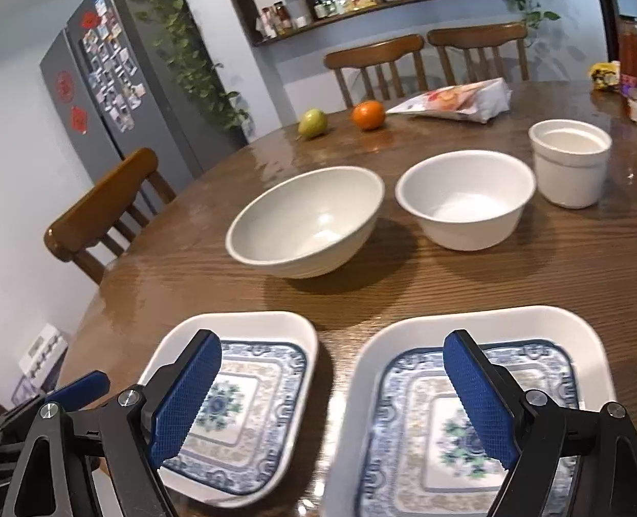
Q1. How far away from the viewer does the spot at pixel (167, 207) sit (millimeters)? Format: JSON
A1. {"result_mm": 612}

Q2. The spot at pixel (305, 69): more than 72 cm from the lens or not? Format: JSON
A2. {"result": true}

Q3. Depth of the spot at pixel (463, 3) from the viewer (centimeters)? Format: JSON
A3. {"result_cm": 92.4}

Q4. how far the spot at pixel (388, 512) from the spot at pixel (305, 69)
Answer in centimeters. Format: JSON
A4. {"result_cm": 165.5}

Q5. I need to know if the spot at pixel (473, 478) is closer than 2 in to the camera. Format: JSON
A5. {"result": false}

